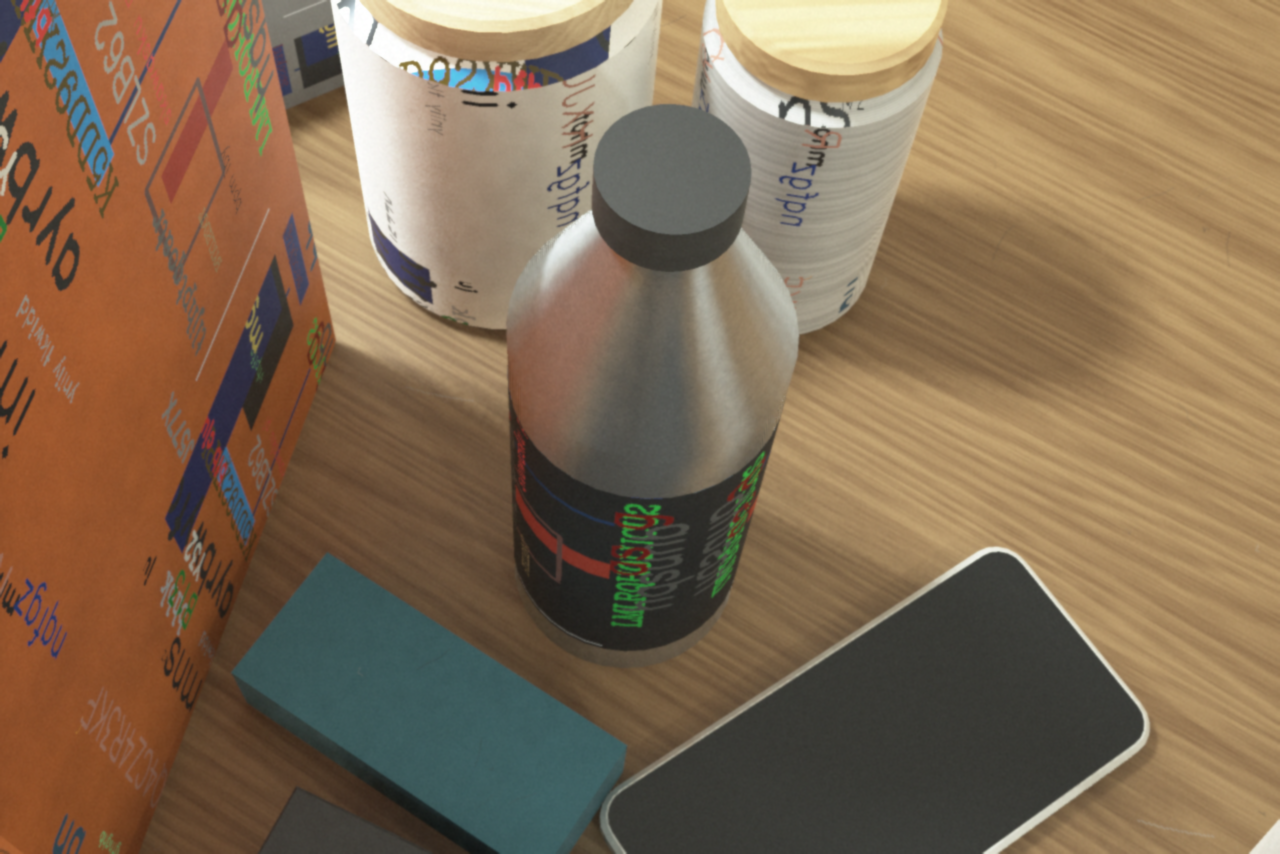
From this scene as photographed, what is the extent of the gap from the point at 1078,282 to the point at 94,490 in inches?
12.94

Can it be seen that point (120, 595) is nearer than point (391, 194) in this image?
Yes

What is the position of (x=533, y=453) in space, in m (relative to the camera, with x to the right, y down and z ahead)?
(-0.024, 0.006, 0.379)

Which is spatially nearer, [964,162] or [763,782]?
[763,782]

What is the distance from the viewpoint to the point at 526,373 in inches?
14.04

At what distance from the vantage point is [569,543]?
0.405 m

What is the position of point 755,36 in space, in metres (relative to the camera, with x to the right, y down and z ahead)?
(0.029, -0.097, 0.413)

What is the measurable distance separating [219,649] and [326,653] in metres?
0.045

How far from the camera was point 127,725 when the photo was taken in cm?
41.0

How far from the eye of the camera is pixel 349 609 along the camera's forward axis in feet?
1.480

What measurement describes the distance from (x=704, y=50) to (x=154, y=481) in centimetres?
18.0

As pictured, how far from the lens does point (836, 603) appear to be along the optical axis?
0.488 meters

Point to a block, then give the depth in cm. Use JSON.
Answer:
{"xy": [428, 718], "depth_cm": 43.9}

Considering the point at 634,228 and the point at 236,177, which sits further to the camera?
the point at 236,177

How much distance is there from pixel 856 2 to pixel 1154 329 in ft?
0.589

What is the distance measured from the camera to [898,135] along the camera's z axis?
44.2cm

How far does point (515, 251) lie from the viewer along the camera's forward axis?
47.8cm

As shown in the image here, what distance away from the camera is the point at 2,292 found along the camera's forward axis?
287 millimetres
